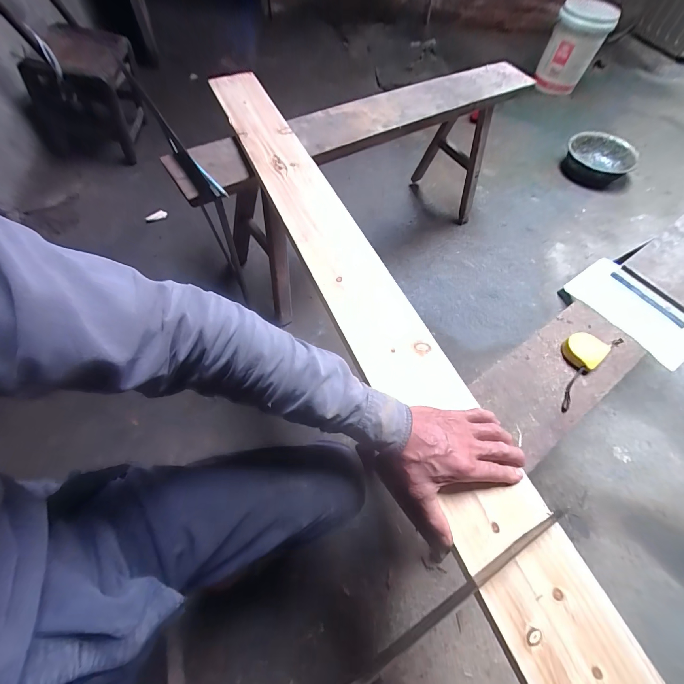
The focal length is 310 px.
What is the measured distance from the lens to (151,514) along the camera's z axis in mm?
383

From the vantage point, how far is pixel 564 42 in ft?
6.184

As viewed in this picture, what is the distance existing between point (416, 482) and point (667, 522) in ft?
3.101

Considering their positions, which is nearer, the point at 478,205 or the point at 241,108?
the point at 241,108

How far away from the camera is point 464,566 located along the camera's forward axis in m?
0.339

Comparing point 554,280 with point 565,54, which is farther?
point 565,54

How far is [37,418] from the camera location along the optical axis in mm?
789

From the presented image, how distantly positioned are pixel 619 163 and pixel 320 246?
6.794 feet

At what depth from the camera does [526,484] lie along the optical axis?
379mm

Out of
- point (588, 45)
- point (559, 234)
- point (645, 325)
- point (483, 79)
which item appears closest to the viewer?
point (645, 325)

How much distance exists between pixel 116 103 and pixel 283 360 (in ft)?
4.950

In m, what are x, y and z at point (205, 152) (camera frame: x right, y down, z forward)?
(-0.313, -0.437, 0.721)

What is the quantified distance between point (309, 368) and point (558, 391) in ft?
1.296

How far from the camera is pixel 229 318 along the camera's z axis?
29.3cm

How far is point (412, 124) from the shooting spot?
0.860 meters

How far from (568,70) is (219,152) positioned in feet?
8.026

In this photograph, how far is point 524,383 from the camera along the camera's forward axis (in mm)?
483

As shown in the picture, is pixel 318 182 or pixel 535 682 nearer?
pixel 535 682

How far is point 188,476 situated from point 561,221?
172.7cm

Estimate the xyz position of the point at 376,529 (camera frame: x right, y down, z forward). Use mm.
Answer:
(86, 470, 788)

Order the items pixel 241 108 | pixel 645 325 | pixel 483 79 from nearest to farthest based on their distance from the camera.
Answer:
1. pixel 645 325
2. pixel 241 108
3. pixel 483 79

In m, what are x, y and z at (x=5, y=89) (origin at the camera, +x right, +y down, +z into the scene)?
(-1.150, -0.864, 1.073)

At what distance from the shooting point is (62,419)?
81.0cm
